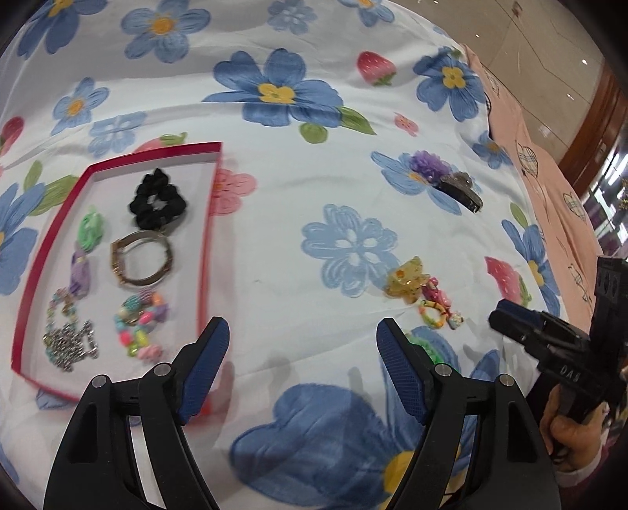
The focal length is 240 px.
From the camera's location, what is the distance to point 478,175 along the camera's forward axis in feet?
1.528

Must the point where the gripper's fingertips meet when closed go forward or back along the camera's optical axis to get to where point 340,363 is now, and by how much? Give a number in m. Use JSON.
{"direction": "forward", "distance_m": 0.030}

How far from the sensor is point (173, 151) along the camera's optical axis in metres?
0.255

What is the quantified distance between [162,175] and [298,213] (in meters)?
0.155

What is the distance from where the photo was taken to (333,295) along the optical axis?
20.3 centimetres

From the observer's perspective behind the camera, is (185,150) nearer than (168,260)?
No

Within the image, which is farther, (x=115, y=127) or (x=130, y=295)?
(x=115, y=127)

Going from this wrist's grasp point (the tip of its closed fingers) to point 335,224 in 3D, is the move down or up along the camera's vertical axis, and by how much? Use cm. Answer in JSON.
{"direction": "up", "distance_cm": 7.0}

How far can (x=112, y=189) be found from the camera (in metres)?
0.232

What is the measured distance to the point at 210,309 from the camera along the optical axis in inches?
6.83

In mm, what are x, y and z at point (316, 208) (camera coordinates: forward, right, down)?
(258, 15, -54)

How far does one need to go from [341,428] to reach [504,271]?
31.9 centimetres

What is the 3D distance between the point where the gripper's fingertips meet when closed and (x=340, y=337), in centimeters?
6.1

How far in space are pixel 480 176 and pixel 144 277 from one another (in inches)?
27.10

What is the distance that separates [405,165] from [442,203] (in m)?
0.108

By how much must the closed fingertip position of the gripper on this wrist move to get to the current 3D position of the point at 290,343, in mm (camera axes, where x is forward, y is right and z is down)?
(37, -8, 27)

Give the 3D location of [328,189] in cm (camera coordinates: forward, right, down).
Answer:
(27.9, 3.0, -8.2)

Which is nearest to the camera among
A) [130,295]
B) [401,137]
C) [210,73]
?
[130,295]

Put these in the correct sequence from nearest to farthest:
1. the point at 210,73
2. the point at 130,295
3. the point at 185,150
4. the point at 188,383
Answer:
the point at 188,383
the point at 130,295
the point at 185,150
the point at 210,73

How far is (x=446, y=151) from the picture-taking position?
1.605 feet

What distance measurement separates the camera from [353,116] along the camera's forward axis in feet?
1.356

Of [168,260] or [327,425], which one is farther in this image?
[168,260]

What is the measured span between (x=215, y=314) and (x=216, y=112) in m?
0.331

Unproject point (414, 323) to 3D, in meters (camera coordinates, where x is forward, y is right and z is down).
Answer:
(0.194, 0.099, 0.058)

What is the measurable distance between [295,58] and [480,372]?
62.4 centimetres

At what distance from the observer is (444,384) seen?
2.48 inches

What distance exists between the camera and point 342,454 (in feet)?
0.385
